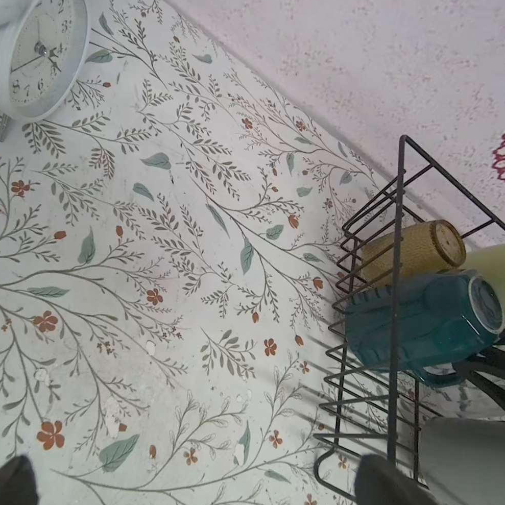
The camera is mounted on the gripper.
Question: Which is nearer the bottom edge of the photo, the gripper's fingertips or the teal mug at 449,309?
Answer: the gripper's fingertips

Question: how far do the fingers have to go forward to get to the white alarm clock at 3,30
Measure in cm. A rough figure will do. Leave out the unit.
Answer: 18

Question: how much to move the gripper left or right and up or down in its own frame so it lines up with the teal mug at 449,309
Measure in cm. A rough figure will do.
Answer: right: 19, then down: 6

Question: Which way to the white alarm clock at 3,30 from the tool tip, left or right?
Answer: left

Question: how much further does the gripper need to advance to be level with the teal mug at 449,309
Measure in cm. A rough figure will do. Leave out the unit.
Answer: 17

